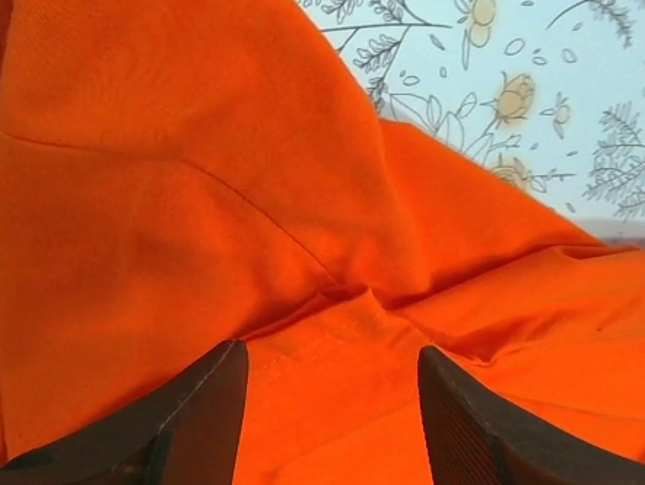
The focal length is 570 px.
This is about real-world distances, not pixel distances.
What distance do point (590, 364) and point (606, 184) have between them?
9.8cm

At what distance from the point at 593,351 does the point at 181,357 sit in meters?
0.223

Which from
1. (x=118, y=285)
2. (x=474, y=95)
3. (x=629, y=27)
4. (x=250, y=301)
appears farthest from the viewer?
(x=629, y=27)

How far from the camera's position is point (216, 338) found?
195mm

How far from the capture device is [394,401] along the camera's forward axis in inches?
9.03

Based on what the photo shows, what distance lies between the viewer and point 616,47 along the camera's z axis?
24.8 centimetres

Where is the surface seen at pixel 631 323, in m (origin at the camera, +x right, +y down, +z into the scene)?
(0.163, 0.043, 0.294)

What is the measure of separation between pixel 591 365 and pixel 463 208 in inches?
5.60

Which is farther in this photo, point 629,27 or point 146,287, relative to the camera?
point 629,27

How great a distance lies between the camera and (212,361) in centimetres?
12.5

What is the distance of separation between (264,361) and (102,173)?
0.275ft

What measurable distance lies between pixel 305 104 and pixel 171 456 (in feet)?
0.401

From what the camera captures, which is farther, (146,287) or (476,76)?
(476,76)

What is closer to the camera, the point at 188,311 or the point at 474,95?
the point at 188,311

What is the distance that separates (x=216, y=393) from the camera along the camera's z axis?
11.2cm

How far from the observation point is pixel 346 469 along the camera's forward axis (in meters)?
0.252

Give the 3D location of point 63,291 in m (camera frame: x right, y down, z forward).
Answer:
(-0.074, 0.014, 0.165)

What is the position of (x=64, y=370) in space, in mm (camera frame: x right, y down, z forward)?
(-78, 39, 171)

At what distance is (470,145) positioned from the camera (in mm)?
228

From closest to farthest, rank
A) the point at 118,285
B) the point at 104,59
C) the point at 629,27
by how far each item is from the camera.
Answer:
1. the point at 104,59
2. the point at 118,285
3. the point at 629,27

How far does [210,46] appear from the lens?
16.2 cm

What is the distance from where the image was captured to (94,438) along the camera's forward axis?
0.082 metres

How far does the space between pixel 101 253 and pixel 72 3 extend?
65mm
